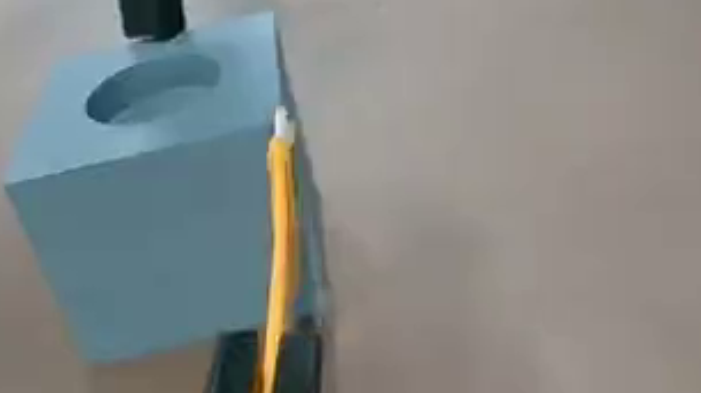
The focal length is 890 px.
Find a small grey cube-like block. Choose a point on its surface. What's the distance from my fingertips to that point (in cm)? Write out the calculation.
Where the fingertips would meet: at (276, 384), depth ≈ 15.6 cm
Small grey cube-like block: at (134, 182), depth ≈ 27.4 cm
Ahead = object depth - fingertip depth = 27.4 - 15.6 = 11.8 cm
Right of the fingertips ≈ -5.0 cm
Down from the fingertips ≈ -2.1 cm
Distance = √(ahead² + right² + down²) = √(11.8² + (-5.0)² + (-2.1)²) = 13.0 cm
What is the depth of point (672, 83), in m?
0.40
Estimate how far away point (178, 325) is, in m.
0.30
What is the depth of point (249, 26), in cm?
34.2
